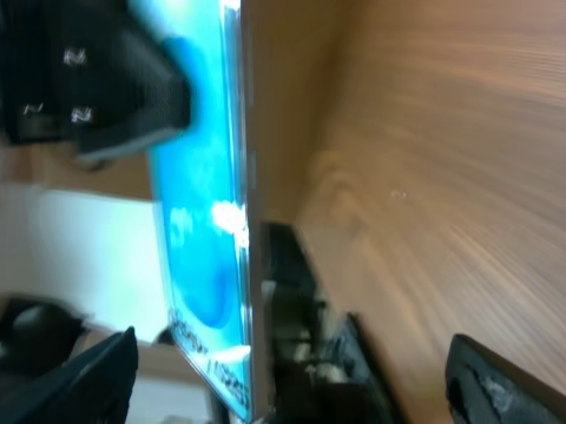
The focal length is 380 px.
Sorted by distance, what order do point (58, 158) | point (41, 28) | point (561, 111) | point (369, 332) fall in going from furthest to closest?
point (58, 158), point (369, 332), point (561, 111), point (41, 28)

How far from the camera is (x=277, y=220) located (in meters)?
0.936

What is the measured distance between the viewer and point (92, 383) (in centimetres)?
7.5

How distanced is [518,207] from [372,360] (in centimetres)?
28.2

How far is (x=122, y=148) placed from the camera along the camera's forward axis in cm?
13.1

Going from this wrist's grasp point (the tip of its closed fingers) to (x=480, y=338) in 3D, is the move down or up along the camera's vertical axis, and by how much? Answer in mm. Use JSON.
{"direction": "down", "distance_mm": 78}

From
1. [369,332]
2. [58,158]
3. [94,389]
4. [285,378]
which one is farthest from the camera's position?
[58,158]

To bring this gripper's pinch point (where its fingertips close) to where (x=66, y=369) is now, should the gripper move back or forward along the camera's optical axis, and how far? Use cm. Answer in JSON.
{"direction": "back", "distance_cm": 2.2}

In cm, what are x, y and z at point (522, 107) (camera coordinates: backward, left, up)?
(-31.6, -20.3, 8.9)

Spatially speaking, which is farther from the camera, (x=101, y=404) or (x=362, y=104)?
(x=362, y=104)

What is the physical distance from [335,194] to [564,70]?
0.450m

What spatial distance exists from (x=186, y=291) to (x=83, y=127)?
0.072 m

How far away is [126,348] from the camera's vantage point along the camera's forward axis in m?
0.090

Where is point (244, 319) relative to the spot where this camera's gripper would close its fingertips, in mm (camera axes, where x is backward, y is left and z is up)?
(-7, 12, 6)

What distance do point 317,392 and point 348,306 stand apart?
0.182m

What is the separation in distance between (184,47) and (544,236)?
0.296 metres

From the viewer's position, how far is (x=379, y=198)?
21.48 inches

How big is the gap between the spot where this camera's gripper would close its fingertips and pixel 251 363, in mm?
15

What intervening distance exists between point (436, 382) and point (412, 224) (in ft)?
0.575

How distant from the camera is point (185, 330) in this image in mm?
145

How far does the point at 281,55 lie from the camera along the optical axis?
29.97 inches

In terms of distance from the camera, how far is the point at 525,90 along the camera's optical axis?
317mm

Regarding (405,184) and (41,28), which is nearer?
(41,28)

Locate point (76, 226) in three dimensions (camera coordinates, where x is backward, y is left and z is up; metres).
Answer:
(-2.522, 1.351, -0.096)

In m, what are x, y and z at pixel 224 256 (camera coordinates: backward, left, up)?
(-0.107, 0.016, -0.012)

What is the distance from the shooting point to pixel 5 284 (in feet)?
1.151

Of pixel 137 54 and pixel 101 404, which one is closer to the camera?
pixel 101 404
